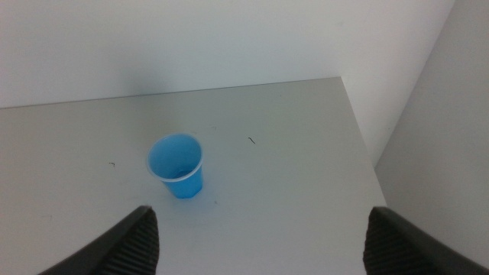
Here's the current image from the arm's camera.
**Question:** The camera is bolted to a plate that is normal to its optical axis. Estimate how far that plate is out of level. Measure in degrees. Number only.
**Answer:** 36

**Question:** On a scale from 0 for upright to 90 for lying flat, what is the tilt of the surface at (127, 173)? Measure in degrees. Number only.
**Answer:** 90

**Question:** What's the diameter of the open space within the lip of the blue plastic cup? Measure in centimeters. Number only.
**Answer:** 6.0

